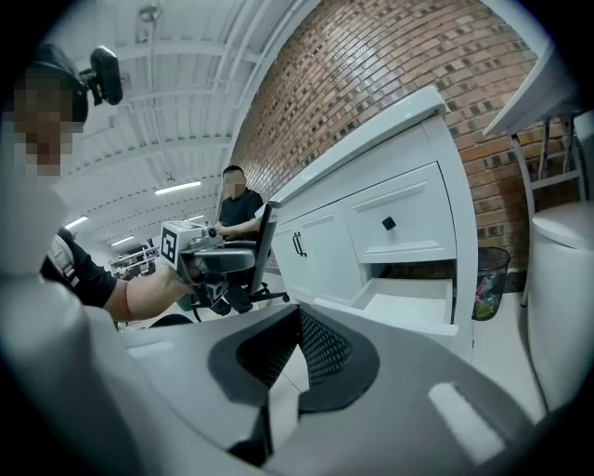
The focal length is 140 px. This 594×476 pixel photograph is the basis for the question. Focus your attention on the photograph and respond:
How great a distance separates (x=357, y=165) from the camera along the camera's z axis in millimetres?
354

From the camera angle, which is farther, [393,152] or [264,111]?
[264,111]

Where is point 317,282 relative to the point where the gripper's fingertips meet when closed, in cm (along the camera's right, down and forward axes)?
(10.4, 17.4, 56.1)

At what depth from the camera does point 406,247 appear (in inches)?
12.31

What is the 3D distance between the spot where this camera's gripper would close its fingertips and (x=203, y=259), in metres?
0.153

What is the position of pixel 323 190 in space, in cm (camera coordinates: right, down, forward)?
(9.0, -16.3, 48.0)

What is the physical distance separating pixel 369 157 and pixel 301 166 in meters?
0.960

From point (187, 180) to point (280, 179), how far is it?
11.418 ft

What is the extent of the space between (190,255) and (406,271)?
97.9 centimetres

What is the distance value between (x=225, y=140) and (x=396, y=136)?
334.3 cm

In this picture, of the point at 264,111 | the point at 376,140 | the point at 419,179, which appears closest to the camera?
the point at 419,179

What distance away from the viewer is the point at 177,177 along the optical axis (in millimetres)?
2958

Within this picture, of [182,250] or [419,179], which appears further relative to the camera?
[419,179]

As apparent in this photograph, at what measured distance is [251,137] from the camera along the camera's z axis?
1759 millimetres

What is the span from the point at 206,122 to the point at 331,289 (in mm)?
3257

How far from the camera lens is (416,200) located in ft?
0.877

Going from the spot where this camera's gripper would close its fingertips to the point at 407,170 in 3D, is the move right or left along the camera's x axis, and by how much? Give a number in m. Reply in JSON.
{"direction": "right", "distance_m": 0.264}

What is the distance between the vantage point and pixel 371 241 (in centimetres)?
39.2

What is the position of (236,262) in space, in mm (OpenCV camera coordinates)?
(-84, 36, 181)

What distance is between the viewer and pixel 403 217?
30.3 cm

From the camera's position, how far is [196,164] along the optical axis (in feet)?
9.202

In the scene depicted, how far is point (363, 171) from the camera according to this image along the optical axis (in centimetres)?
34.9

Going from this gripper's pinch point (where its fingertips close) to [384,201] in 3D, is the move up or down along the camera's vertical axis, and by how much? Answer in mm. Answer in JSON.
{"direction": "up", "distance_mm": 144}

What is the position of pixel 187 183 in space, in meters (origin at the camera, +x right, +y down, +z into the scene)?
(-3.036, -1.444, 3.158)

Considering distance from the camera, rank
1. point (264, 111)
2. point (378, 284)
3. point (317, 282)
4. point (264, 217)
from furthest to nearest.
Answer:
point (264, 111) > point (317, 282) > point (378, 284) > point (264, 217)

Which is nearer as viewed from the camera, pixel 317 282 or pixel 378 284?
pixel 378 284

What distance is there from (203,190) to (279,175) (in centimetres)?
363.8
